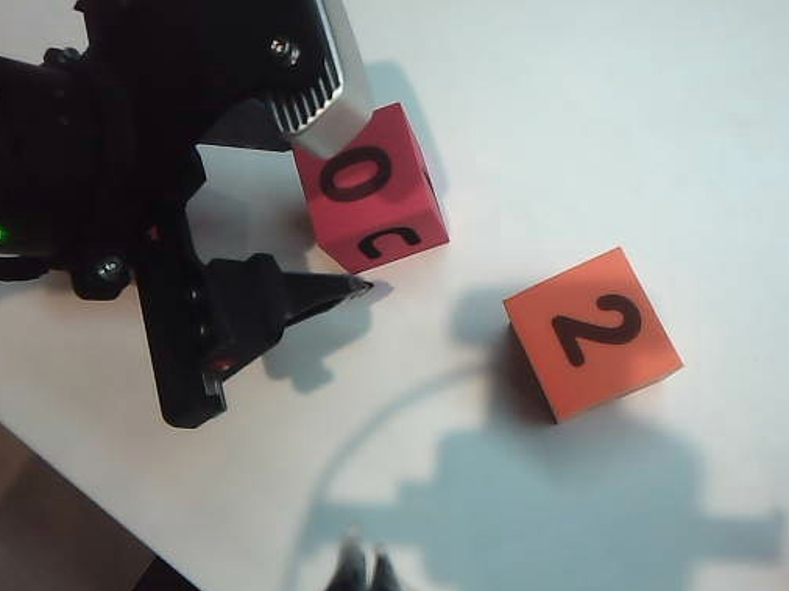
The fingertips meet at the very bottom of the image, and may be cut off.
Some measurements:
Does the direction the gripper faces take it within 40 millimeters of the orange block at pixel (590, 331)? No.
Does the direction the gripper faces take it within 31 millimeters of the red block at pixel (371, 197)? No.
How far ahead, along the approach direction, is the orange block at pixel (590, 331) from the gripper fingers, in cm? About 16.2 centimeters, forward only.
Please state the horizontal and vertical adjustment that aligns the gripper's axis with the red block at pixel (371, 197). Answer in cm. Move the gripper 2.2 centimeters left and 3.7 centimeters down.
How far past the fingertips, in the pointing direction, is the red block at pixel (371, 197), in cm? That'd be 21.1 centimeters.
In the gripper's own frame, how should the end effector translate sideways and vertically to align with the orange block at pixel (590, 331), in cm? It's 6.5 centimeters right and 7.0 centimeters down.
